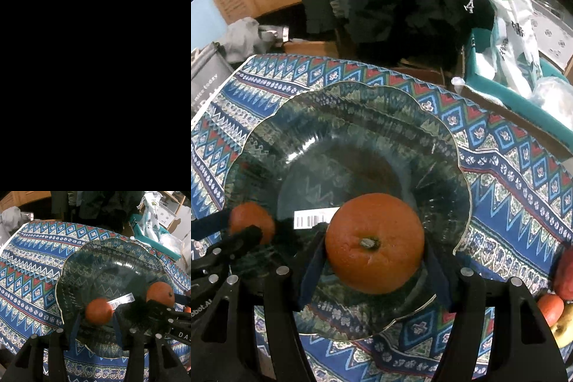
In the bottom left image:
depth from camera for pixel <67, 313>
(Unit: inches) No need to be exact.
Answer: Estimated at 5 in.
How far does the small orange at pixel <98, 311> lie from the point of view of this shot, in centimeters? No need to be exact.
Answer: The depth is 11 cm.
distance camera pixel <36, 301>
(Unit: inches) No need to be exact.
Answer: The camera is 6 in from pixel <36, 301>.
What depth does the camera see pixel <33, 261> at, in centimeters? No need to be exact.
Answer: Depth: 19 cm.
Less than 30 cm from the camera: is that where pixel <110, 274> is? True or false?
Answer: true
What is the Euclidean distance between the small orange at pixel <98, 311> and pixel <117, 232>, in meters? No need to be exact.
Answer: roughly 0.65 m
